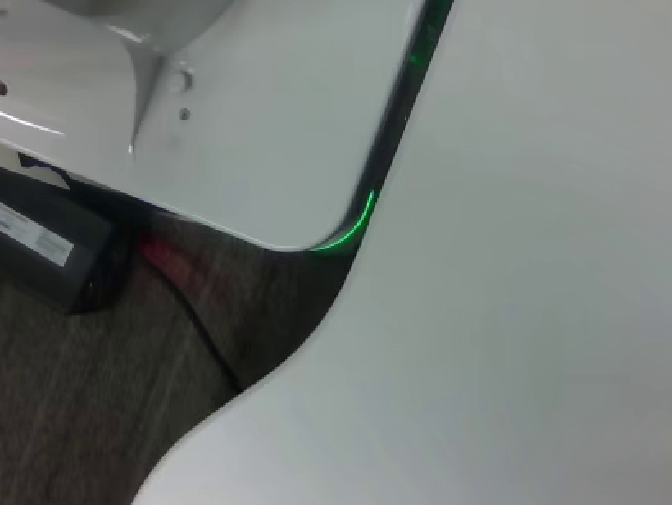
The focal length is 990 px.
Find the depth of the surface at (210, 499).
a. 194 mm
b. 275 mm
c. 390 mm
a.
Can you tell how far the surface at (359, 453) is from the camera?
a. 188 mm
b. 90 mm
a.
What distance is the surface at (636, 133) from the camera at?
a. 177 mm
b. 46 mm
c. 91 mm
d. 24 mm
a.
